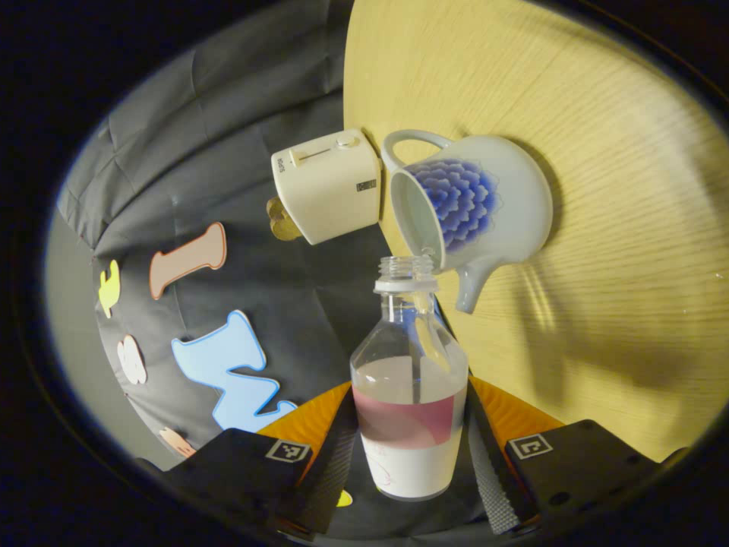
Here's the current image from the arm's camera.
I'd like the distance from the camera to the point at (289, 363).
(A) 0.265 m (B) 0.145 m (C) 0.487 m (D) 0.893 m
C
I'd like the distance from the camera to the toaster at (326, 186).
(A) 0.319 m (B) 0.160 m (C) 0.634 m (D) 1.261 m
A
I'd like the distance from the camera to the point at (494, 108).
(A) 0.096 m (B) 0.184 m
A
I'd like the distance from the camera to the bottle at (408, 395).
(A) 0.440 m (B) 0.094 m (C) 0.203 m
B
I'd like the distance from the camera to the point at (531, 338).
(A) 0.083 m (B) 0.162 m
B
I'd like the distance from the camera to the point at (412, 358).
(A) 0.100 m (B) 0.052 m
A
